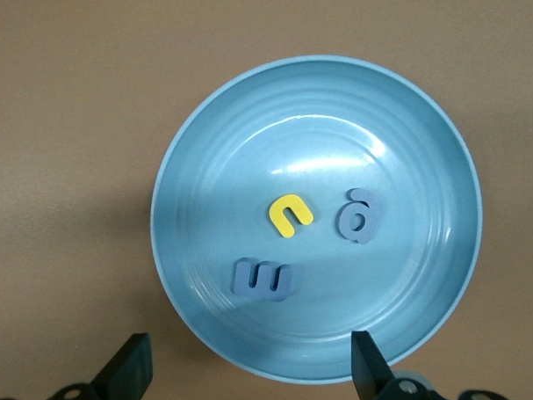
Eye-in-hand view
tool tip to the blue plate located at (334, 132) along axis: 6.2 centimetres
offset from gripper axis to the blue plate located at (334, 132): right by 4.9 centimetres, then up by 10.4 centimetres
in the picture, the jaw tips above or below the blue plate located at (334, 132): below
